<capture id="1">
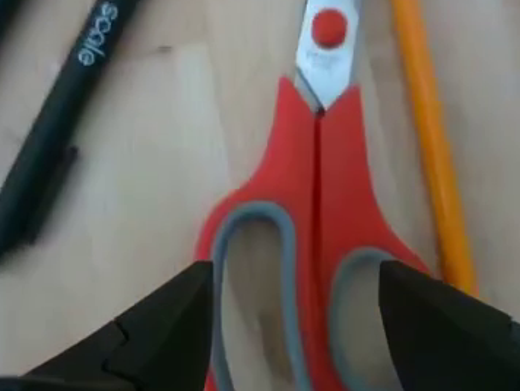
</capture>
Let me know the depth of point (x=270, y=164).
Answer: 0.132 m
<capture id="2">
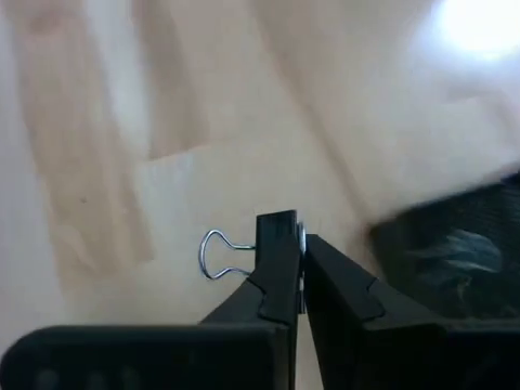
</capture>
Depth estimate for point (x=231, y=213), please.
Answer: 0.180 m
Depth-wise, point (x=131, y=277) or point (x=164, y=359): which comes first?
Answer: point (x=164, y=359)
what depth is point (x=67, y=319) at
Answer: 0.159 m
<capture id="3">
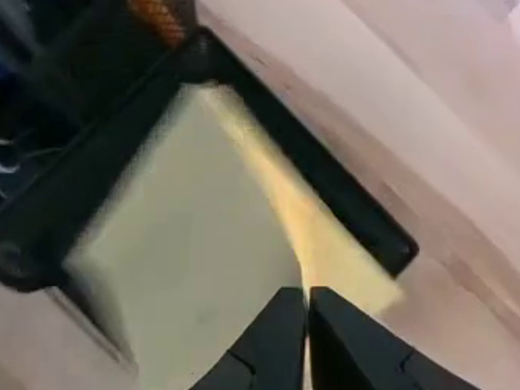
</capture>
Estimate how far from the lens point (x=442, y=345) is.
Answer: 0.223 m
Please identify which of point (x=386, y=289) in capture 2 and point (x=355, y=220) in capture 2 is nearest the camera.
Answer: point (x=386, y=289) in capture 2
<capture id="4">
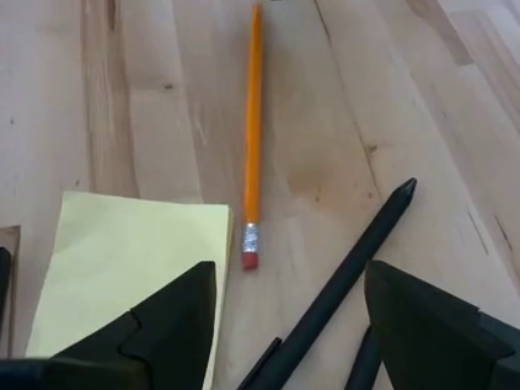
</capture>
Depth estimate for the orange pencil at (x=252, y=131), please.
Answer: 0.216 m
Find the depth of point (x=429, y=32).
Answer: 0.262 m
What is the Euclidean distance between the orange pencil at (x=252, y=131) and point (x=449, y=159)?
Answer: 0.107 m
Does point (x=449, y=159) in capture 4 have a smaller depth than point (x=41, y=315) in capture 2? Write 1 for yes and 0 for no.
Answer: 0
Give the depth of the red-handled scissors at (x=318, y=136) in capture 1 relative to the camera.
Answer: 0.133 m
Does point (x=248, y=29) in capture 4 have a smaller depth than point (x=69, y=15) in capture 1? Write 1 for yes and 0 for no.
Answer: 0
